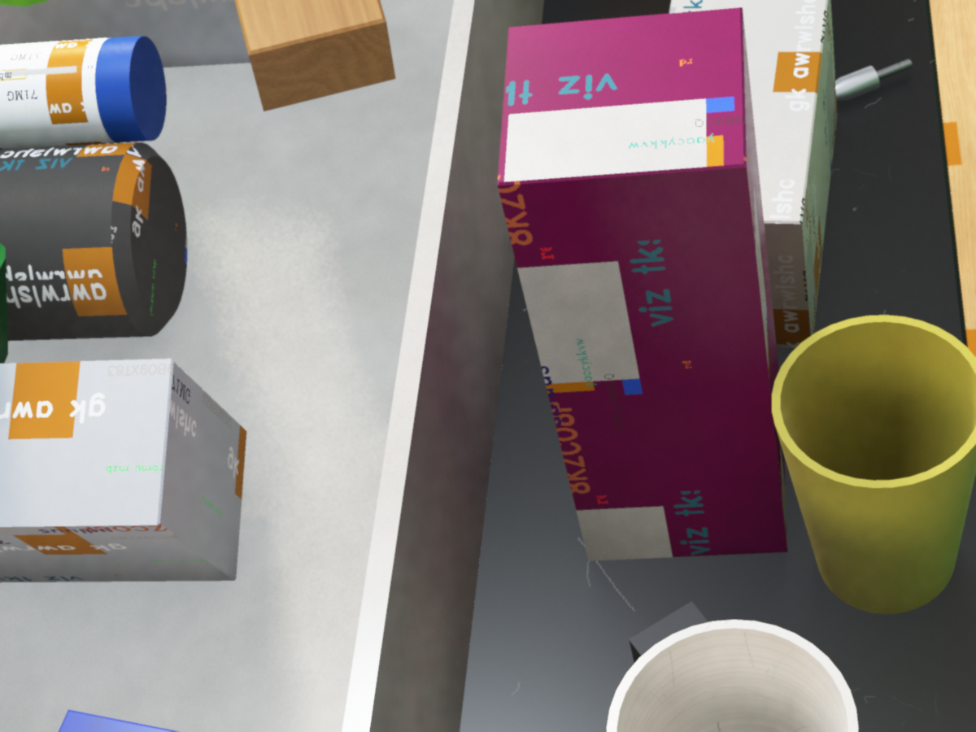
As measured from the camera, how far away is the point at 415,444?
0.72 metres

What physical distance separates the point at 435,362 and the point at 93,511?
13.4 centimetres

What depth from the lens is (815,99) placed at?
0.84 metres

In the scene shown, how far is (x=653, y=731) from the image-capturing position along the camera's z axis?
69.4 cm

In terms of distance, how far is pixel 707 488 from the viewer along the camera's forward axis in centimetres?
77.3

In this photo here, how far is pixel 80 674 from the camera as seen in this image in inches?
32.33

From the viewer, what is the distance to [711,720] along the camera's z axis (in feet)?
2.33

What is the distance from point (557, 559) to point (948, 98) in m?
1.48

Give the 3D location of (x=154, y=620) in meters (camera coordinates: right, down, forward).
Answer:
(-0.131, 0.100, 0.831)

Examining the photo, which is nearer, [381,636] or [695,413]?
[381,636]

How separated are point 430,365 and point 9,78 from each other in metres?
0.25

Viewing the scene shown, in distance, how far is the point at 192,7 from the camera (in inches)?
38.82

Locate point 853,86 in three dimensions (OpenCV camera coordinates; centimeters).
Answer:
(16.1, -12.3, 93.5)

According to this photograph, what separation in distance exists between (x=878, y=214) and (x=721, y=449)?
19.3cm

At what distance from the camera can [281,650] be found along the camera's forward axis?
813 mm

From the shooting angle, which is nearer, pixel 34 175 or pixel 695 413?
pixel 695 413

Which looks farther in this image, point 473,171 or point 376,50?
point 376,50
